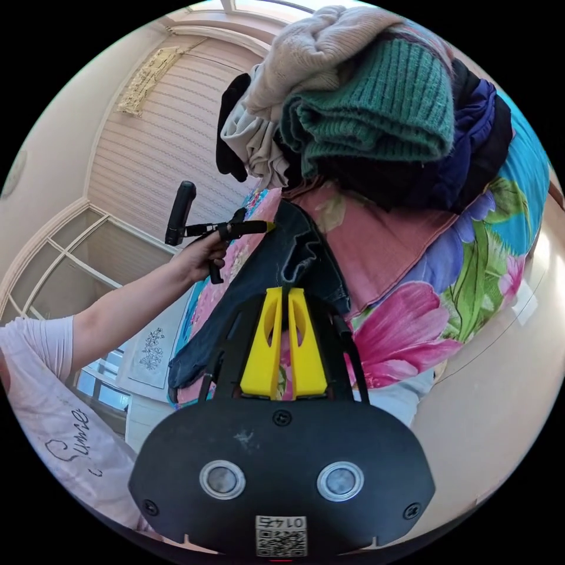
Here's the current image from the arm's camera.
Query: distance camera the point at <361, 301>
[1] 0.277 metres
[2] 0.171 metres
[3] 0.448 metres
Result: [2] 0.171 metres
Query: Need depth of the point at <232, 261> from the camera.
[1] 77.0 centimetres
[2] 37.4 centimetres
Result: [1] 77.0 centimetres
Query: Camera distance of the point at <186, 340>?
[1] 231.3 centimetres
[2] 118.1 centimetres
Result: [2] 118.1 centimetres
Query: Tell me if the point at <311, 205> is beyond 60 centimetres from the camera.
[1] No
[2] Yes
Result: [1] No
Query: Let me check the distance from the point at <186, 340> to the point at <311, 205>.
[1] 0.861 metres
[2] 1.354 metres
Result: [2] 1.354 metres
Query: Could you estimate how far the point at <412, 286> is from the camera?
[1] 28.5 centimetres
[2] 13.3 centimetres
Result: [2] 13.3 centimetres
